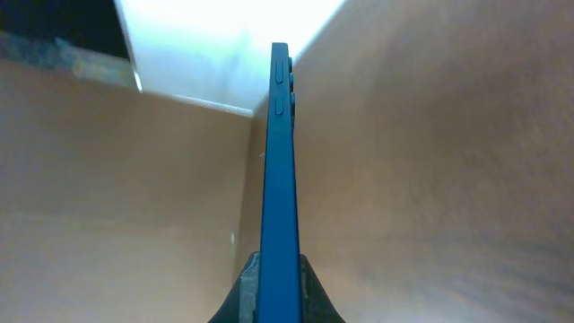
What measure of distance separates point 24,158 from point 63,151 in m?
0.09

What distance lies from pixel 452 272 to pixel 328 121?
0.949 ft

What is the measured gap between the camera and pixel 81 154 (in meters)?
0.82

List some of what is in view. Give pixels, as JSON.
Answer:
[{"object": "side buttons", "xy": [280, 76]}]

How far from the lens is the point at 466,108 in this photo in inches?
9.27

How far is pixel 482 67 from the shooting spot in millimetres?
229

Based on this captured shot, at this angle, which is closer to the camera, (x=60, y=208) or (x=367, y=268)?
(x=367, y=268)

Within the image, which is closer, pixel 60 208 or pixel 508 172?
pixel 508 172

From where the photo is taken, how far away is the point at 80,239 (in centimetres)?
78.3

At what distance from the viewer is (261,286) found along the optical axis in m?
0.07

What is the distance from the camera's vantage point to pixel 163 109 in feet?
3.03

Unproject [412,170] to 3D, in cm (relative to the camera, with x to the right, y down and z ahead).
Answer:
(12.3, 1.0, 27.9)

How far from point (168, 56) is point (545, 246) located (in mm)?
765

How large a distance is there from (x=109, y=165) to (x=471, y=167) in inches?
35.42

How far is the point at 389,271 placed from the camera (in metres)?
0.28

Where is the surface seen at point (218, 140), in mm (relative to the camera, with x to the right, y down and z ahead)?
(-218, -66, 962)

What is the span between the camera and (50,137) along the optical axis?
0.81 meters

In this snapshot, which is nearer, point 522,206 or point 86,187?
point 522,206
